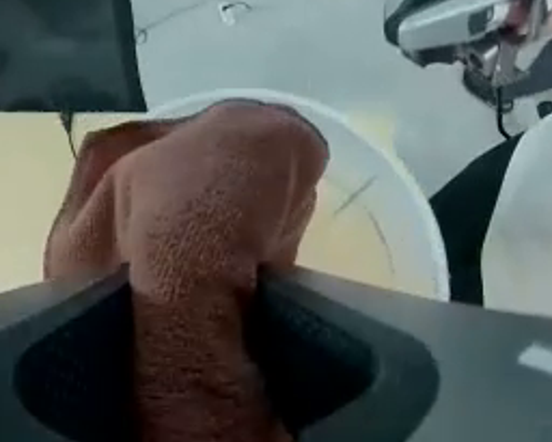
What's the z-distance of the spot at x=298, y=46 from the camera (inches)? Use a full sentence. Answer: The spot at x=298, y=46 appears at a camera distance of 56.6 inches.
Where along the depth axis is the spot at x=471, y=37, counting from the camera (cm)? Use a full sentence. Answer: The spot at x=471, y=37 lies at roughly 21.6 centimetres from the camera.
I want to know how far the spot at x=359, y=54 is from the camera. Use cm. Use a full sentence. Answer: The range from the camera to the spot at x=359, y=54 is 142.8 centimetres.
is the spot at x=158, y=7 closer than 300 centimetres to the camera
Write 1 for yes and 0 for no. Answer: 1
